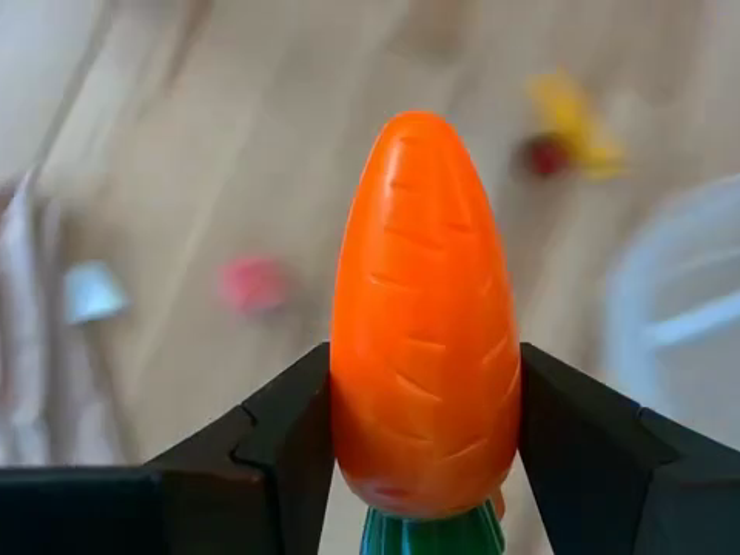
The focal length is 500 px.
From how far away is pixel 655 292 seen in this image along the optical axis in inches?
10.61

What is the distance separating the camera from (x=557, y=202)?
0.894 ft

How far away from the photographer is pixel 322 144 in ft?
0.89

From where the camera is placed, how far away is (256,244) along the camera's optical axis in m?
0.27

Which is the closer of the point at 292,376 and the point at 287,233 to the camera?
the point at 292,376

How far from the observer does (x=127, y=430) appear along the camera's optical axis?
0.822 ft

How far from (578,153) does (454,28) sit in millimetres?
100

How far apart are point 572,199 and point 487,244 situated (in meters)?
0.21

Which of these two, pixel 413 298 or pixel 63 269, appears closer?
pixel 413 298

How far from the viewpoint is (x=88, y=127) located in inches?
10.61

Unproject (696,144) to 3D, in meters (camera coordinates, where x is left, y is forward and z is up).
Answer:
(-0.188, 0.279, 0.077)

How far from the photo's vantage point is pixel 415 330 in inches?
3.32

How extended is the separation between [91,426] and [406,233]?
0.741 feet

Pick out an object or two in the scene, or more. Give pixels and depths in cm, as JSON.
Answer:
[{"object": "orange carrot", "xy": [427, 309], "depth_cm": 8.4}]

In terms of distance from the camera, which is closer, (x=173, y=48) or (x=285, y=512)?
(x=285, y=512)

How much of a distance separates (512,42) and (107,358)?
277mm

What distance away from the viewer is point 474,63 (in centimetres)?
27.9

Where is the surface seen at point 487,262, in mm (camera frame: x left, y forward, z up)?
(-21, 87, 3)
